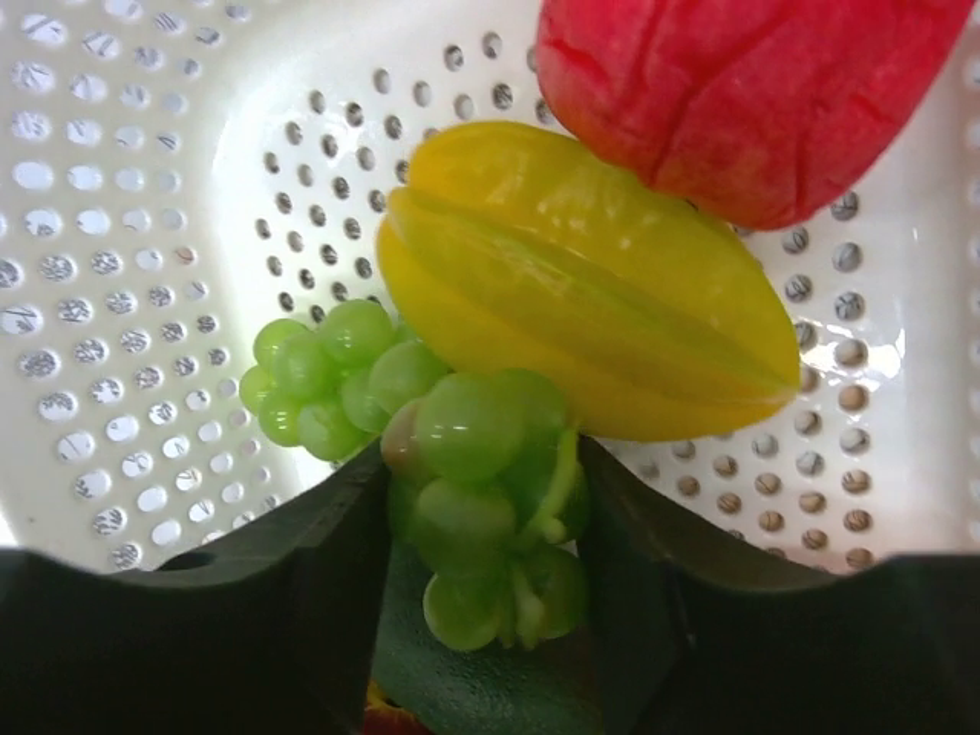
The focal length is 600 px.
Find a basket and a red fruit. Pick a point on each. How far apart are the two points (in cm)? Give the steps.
Basket: pixel (205, 152), depth ≈ 17.9 cm
Red fruit: pixel (746, 107), depth ≈ 8.2 cm
Offset across the image ≈ 12.4 cm
Depth offset = 17.9 - 8.2 = 9.7 cm
Straight-line distance = √(offset across the image² + depth offset²) = √(12.4² + 9.7²) = 15.7 cm
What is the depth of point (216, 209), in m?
0.187
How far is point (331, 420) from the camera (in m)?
0.158
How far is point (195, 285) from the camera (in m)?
0.187
